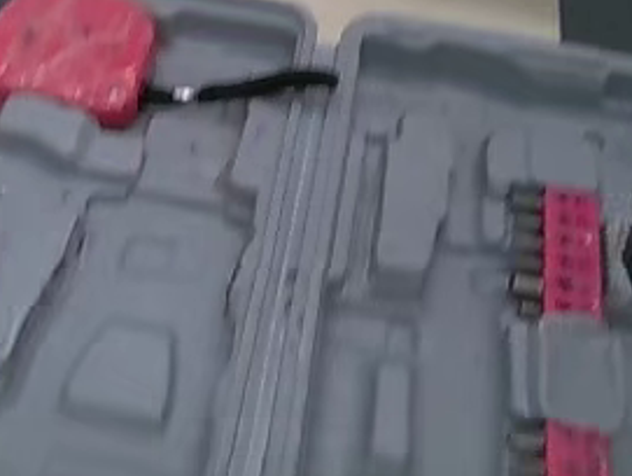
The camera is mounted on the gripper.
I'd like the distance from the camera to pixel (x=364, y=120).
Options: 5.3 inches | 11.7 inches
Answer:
11.7 inches
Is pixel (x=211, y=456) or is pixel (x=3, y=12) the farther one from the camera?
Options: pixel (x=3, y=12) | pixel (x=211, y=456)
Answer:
pixel (x=3, y=12)
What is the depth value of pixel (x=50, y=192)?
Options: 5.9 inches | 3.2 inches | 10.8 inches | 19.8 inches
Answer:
10.8 inches
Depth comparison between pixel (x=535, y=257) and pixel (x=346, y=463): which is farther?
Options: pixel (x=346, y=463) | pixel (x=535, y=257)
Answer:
pixel (x=535, y=257)
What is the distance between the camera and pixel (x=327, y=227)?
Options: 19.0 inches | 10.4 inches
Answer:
10.4 inches
